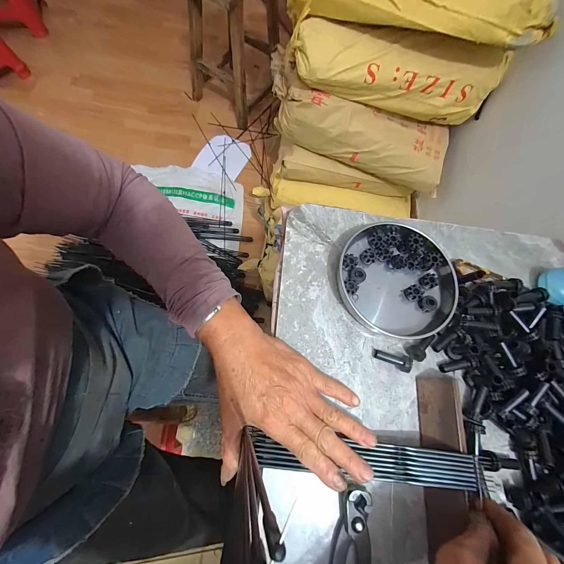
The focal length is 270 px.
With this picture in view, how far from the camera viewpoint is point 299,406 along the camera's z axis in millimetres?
243

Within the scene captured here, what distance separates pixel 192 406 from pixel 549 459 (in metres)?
0.809

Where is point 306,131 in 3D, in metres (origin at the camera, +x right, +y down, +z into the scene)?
(0.085, -0.513, 0.907)

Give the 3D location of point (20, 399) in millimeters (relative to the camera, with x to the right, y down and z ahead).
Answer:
(-197, 89, 200)

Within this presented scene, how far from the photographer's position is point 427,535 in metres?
0.247

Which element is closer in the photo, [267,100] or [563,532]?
[563,532]

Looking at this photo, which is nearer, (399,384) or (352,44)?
(399,384)

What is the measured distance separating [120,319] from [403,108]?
1.003m

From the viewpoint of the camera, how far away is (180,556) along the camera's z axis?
2.744ft

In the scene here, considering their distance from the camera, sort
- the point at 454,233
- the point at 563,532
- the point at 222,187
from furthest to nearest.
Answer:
the point at 222,187
the point at 454,233
the point at 563,532

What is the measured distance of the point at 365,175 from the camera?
1.035 metres

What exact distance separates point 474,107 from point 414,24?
0.364 m

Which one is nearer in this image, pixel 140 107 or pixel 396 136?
pixel 396 136

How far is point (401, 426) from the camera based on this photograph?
0.916 feet

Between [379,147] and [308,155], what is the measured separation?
0.829 ft

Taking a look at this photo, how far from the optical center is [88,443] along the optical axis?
0.339 meters

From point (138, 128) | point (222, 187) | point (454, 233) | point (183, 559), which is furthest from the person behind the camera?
point (138, 128)

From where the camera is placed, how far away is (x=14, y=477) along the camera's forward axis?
18.6 centimetres

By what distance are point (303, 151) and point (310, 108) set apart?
162mm

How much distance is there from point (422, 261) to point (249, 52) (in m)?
1.797

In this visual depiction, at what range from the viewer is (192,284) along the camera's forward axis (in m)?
0.262

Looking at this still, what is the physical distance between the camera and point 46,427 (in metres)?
0.237

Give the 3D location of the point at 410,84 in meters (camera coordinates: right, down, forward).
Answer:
(0.375, -0.579, 0.777)
